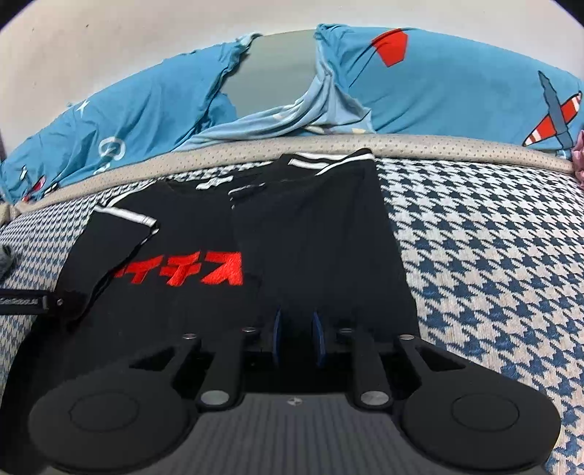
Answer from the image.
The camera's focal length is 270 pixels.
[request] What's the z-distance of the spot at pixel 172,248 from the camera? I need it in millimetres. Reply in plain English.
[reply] The z-distance from the camera to the spot at pixel 172,248 is 231 millimetres.
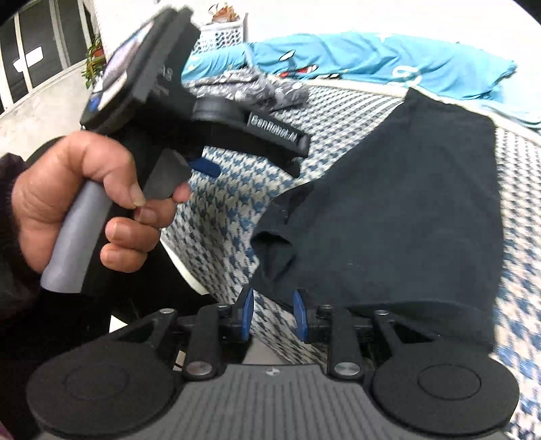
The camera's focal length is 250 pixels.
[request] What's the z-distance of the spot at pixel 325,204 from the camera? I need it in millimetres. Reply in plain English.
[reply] The z-distance from the camera to the spot at pixel 325,204 is 221 millimetres.
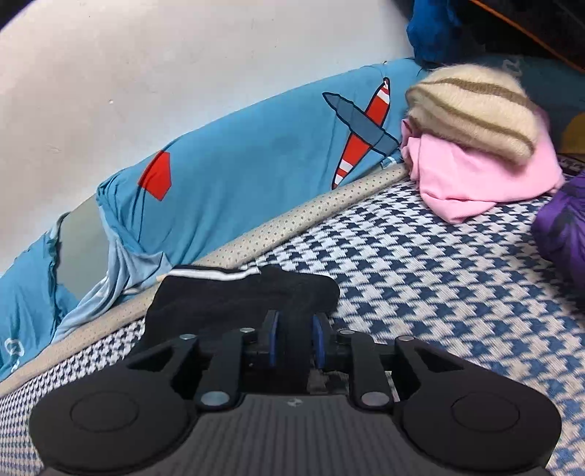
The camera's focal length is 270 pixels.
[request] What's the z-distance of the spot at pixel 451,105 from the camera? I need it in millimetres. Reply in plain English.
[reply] The z-distance from the camera to the spot at pixel 451,105 is 257 millimetres.
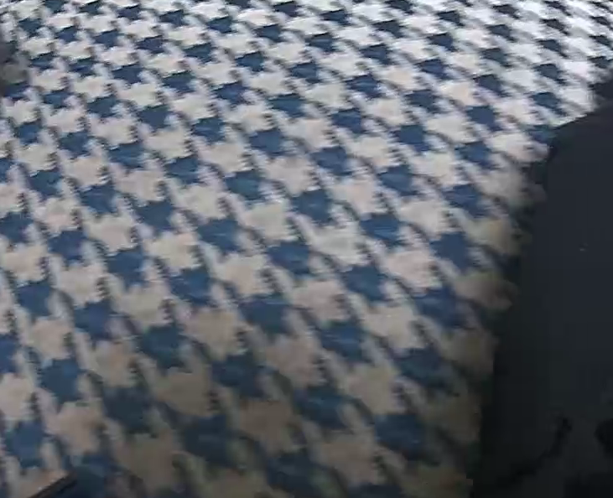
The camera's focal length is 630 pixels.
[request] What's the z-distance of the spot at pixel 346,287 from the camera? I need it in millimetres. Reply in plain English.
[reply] The z-distance from the camera to the spot at pixel 346,287 is 195 millimetres.
